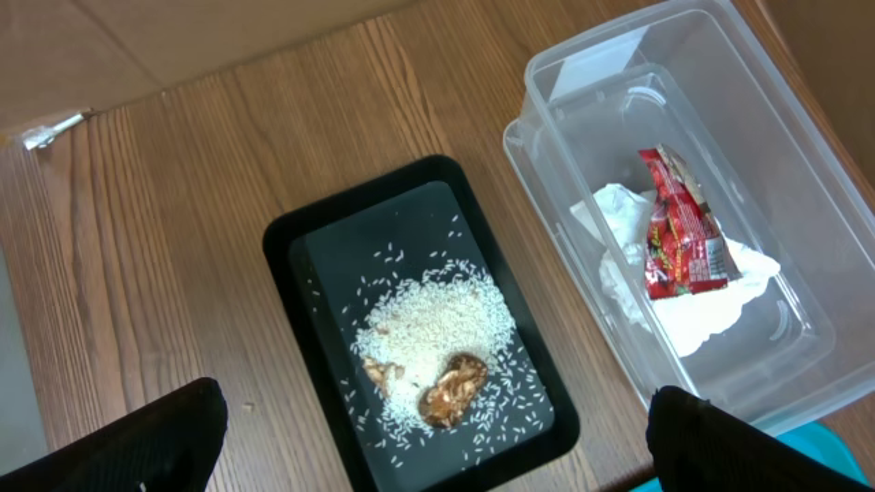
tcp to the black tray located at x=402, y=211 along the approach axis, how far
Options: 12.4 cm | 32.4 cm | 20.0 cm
32.4 cm
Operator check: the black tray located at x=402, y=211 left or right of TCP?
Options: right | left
left
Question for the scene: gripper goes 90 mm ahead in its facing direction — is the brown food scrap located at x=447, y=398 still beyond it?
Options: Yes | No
Yes
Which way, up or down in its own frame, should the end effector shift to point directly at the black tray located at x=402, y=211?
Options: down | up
down
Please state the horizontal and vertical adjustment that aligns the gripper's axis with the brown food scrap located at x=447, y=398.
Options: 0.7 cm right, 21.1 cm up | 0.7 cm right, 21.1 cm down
0.7 cm right, 21.1 cm down
